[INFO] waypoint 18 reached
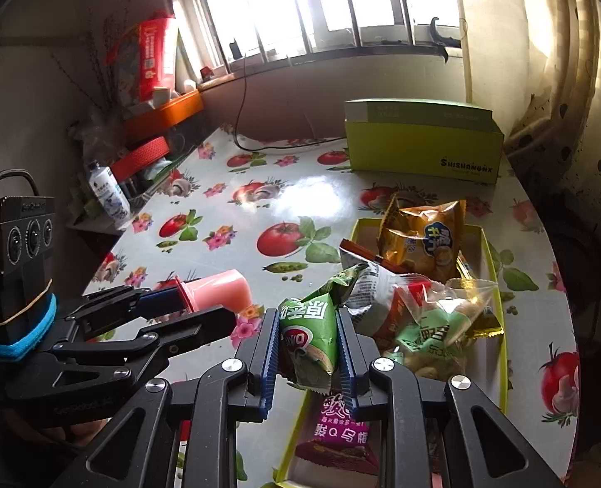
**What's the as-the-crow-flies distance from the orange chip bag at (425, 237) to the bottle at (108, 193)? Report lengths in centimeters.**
around 67.2 centimetres

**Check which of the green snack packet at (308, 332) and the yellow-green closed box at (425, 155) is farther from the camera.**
the yellow-green closed box

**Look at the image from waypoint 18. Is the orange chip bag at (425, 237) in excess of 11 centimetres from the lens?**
yep

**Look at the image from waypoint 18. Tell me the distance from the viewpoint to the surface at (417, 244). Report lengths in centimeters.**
around 21.8 centimetres

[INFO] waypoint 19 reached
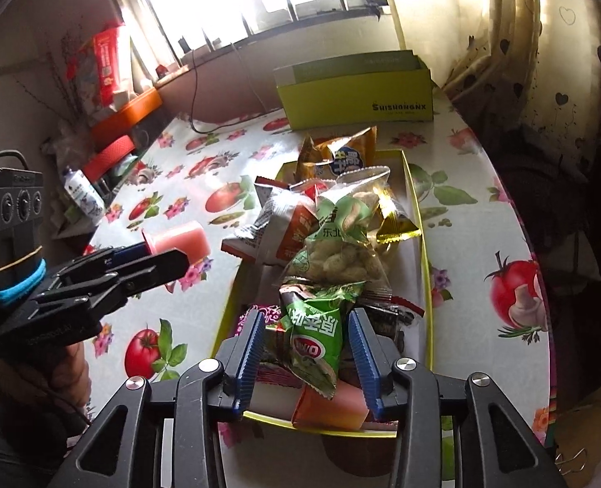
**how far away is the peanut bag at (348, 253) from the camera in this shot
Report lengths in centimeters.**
around 16.8 centimetres

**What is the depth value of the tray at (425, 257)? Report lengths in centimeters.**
around 17.4 centimetres

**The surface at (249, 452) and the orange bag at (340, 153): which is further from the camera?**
the orange bag at (340, 153)

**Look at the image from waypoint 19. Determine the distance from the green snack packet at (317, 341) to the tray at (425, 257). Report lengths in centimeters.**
around 10.5 centimetres

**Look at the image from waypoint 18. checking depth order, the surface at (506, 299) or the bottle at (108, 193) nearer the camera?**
the surface at (506, 299)

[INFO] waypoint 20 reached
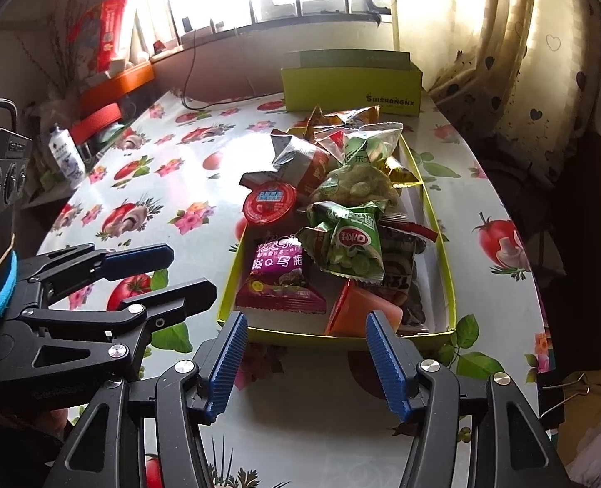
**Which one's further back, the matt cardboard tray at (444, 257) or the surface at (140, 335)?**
the matt cardboard tray at (444, 257)

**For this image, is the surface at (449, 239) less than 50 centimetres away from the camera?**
yep

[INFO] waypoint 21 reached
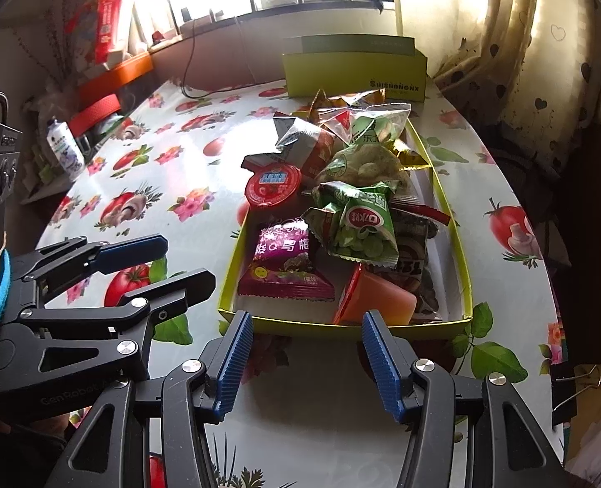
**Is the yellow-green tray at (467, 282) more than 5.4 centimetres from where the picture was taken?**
yep

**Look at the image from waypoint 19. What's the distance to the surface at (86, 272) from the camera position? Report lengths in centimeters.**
around 14.8 centimetres

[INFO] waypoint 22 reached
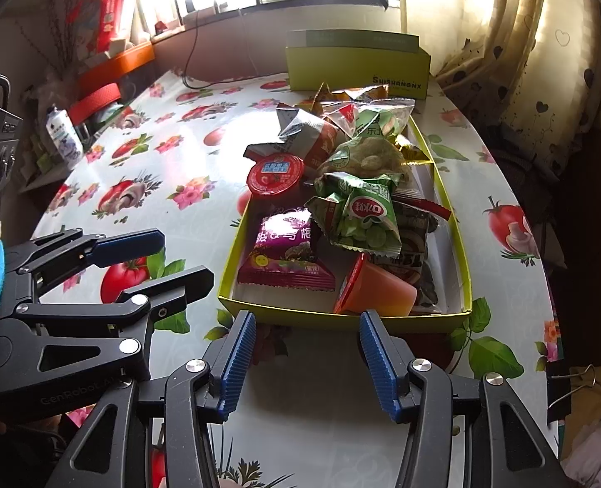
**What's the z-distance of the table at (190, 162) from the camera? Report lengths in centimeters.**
around 31.3 centimetres

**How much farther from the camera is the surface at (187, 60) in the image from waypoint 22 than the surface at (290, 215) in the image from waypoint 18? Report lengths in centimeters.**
24.7 centimetres

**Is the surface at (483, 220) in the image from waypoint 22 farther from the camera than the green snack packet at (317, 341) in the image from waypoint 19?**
yep

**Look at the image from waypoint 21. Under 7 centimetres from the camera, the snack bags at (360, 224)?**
nope

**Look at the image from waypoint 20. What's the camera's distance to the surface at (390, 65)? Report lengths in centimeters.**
around 36.3 centimetres

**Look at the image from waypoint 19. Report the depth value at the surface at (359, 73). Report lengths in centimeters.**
around 34.5 centimetres

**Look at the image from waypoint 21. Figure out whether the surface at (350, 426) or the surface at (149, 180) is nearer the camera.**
the surface at (350, 426)

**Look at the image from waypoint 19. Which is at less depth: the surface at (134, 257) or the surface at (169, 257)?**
the surface at (169, 257)

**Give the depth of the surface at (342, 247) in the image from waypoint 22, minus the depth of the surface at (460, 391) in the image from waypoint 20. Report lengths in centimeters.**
8.5 centimetres

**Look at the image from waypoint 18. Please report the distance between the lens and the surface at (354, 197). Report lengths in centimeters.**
around 39.1 centimetres

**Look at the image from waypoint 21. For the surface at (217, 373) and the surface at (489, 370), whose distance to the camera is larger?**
the surface at (489, 370)

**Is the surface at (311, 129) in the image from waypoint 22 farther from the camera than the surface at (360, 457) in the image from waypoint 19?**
yep

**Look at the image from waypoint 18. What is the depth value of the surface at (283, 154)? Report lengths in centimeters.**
around 58.6 centimetres

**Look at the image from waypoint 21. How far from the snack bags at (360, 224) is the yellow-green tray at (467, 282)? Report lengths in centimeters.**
around 7.8 centimetres

